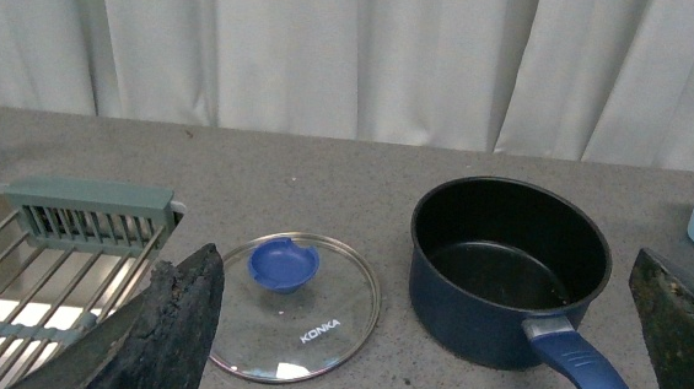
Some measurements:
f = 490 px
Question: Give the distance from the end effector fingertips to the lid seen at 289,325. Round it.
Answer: 36 cm

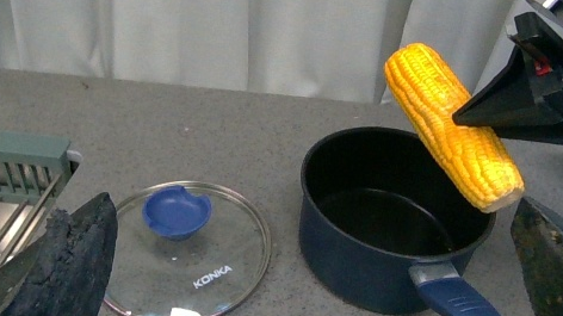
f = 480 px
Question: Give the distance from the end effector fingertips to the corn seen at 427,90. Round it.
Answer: 27 cm

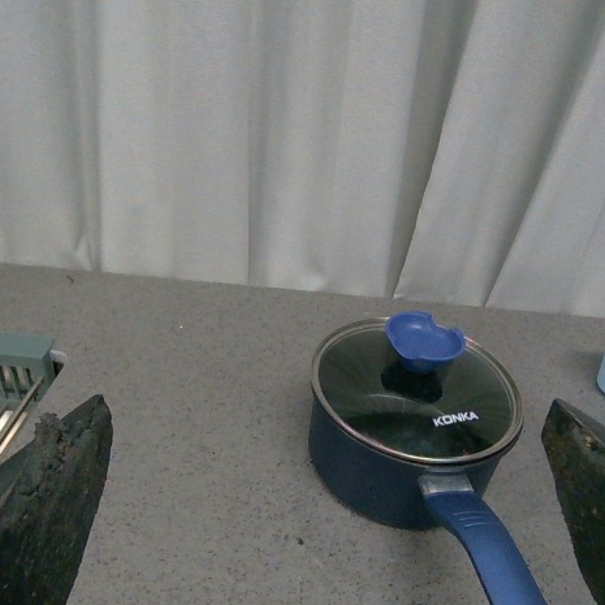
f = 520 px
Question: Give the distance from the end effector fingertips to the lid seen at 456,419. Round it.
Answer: 33 cm

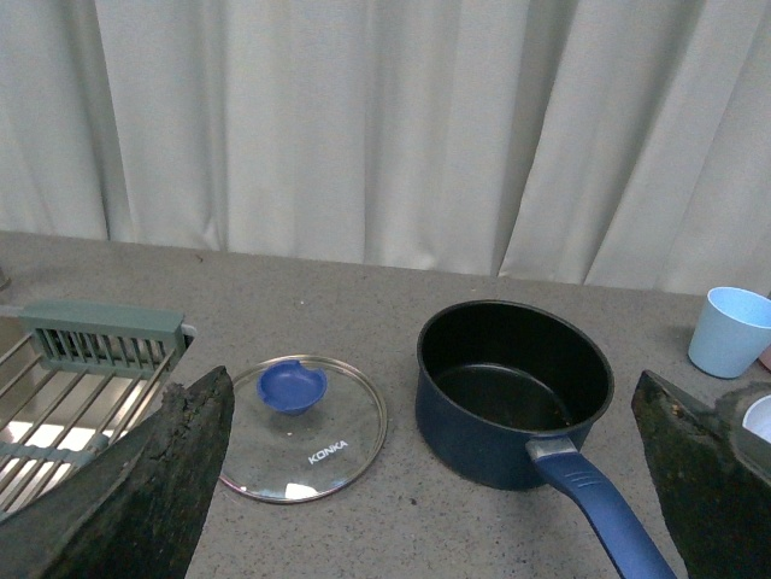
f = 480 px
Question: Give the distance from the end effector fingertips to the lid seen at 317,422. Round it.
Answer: 38 cm

